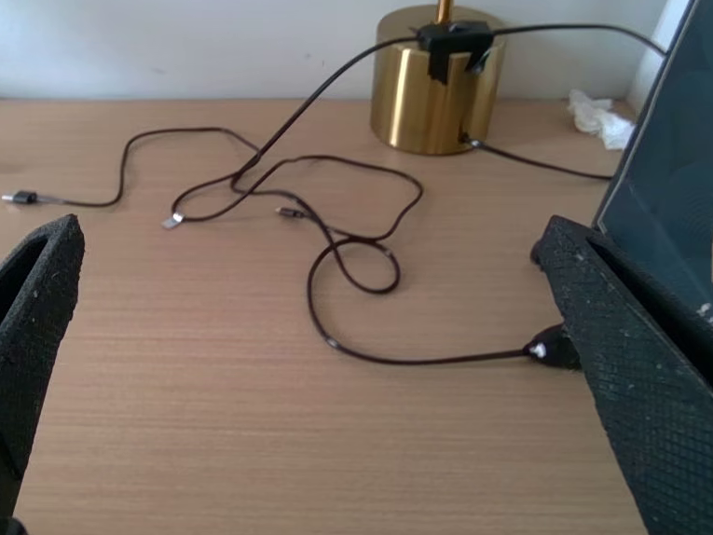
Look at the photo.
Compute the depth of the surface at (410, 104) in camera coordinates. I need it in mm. 544 mm
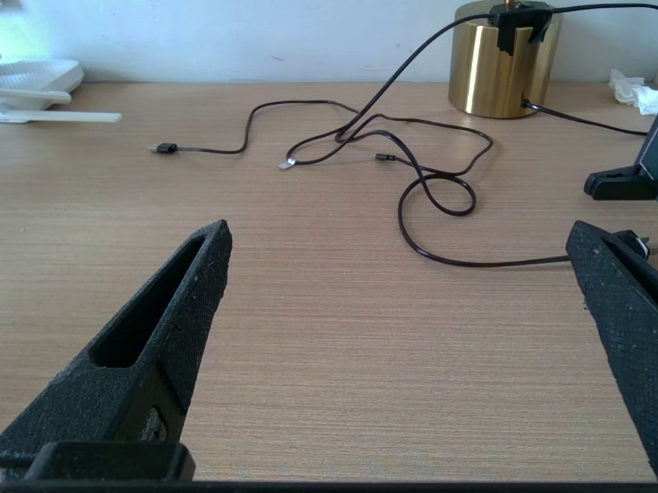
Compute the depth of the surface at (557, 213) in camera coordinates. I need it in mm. 365 mm
